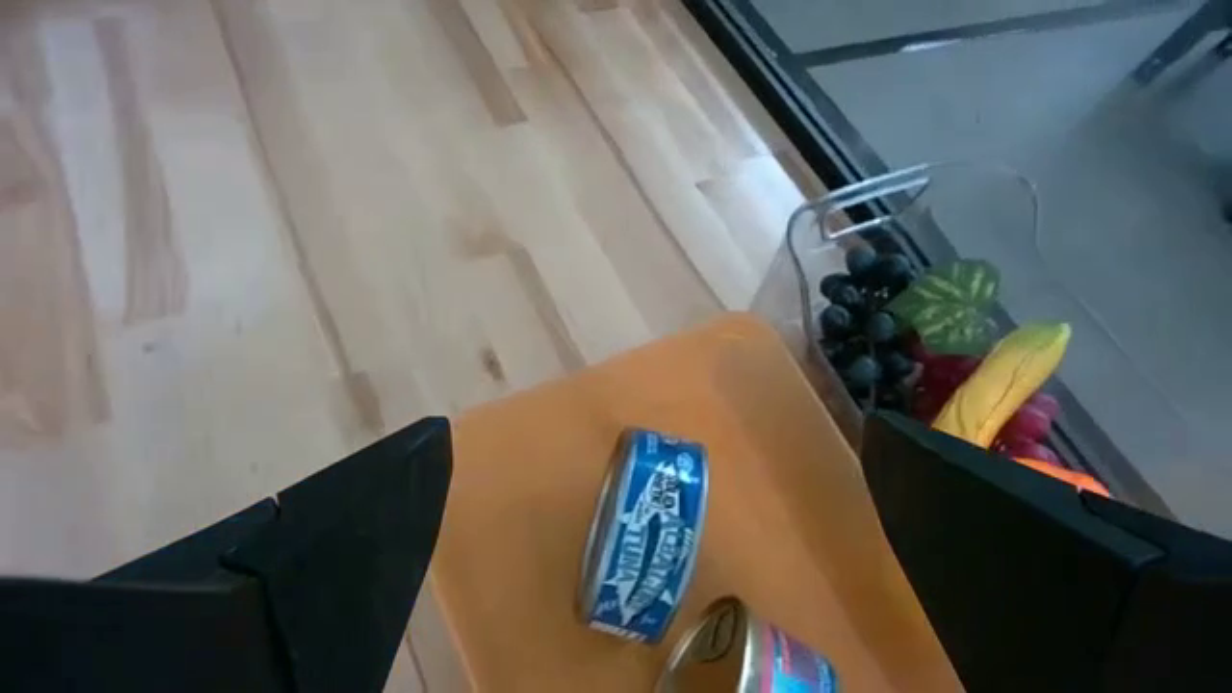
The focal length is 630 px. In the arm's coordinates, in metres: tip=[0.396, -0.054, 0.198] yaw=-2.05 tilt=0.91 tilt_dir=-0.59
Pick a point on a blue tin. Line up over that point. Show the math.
Blue tin: pixel (640, 559)
Where the gripper would land: (586, 588)
Gap right in the image ≈ 0.017 m
Gap up in the image ≈ 0.008 m
Image right, in the arm's axes = (cos(yaw), sin(yaw)) = (cos(-2.05), sin(-2.05)) = (-0.461, -0.887)
Image up, in the arm's axes = (-sin(yaw), cos(yaw)) = (0.887, -0.461)
Move = gap right * image right + gap up * image up = 0.017 * (-0.461, -0.887) + 0.008 * (0.887, -0.461) = (-0.001, -0.019) m
New position = tip + move = (0.396, -0.054) + (-0.001, -0.019) = (0.395, -0.073) m
Length of the move = sqrt((-0.001)^2 + (-0.019)^2) = 0.019 m
Already lined up (within 0.02 m)? 0.019 < 0.02, so yes
